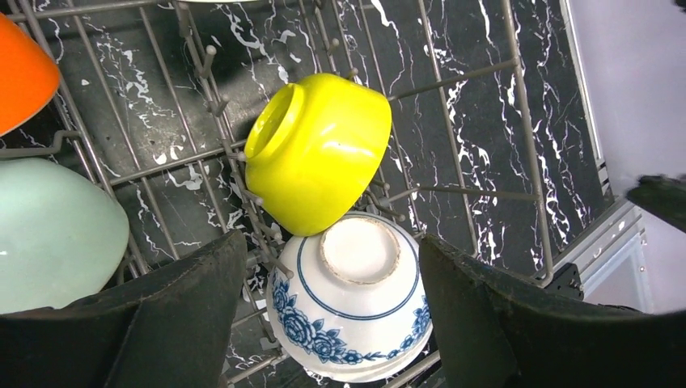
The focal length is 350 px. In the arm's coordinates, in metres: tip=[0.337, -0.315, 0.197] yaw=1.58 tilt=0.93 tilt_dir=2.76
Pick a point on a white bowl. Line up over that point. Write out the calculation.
White bowl: pixel (349, 310)
Where the gripper would land: (275, 220)
Offset right in the image: about 0.028 m
Offset up in the image: about -0.047 m
Image right, in the arm's axes = (cos(yaw), sin(yaw)) = (cos(1.58), sin(1.58)) = (-0.009, 1.000)
Image up, in the arm's axes = (-sin(yaw), cos(yaw)) = (-1.000, -0.009)
Move = offset right * image right + offset up * image up = 0.028 * (-0.009, 1.000) + (-0.047) * (-1.000, -0.009) = (0.047, 0.028) m
Target = tip + move = (0.337, -0.315) + (0.047, 0.028) = (0.384, -0.287) m
Length of the move = sqrt(0.047^2 + 0.028^2) = 0.055 m
Already lined up (within 0.02 m)? 0.055 >= 0.02, so no
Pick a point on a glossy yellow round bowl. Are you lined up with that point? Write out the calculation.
Glossy yellow round bowl: pixel (320, 132)
Where the gripper would land: (275, 220)
Offset right in the image: about 0.014 m
Offset up in the image: about 0.052 m
Image right, in the arm's axes = (cos(yaw), sin(yaw)) = (cos(1.58), sin(1.58)) = (-0.009, 1.000)
Image up, in the arm's axes = (-sin(yaw), cos(yaw)) = (-1.000, -0.009)
Move = offset right * image right + offset up * image up = 0.014 * (-0.009, 1.000) + 0.052 * (-1.000, -0.009) = (-0.052, 0.014) m
Target = tip + move = (0.337, -0.315) + (-0.052, 0.014) = (0.285, -0.301) m
Length of the move = sqrt((-0.052)^2 + 0.014^2) = 0.054 m
Lined up (within 0.02 m)? 0.054 >= 0.02, so no
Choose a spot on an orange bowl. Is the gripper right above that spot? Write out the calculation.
Orange bowl: pixel (29, 73)
Where the gripper would land: (275, 220)
Offset right in the image: about -0.120 m
Offset up in the image: about 0.076 m
Image right, in the arm's axes = (cos(yaw), sin(yaw)) = (cos(1.58), sin(1.58)) = (-0.009, 1.000)
Image up, in the arm's axes = (-sin(yaw), cos(yaw)) = (-1.000, -0.009)
Move = offset right * image right + offset up * image up = -0.120 * (-0.009, 1.000) + 0.076 * (-1.000, -0.009) = (-0.075, -0.121) m
Target = tip + move = (0.337, -0.315) + (-0.075, -0.121) = (0.262, -0.436) m
Length of the move = sqrt((-0.075)^2 + (-0.121)^2) = 0.142 m
Lined up (within 0.02 m)? 0.142 >= 0.02, so no
